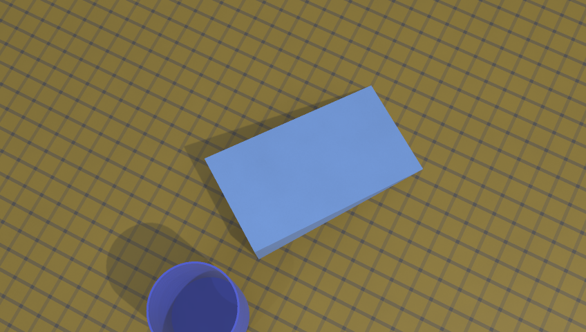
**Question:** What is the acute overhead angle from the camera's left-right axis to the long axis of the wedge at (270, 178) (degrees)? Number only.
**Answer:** 29

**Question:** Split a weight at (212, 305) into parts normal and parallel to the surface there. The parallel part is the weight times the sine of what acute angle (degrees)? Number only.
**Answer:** 0

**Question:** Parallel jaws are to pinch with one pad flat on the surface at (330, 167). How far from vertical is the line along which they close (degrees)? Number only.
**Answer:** 14

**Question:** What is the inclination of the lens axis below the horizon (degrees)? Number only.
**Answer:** 75

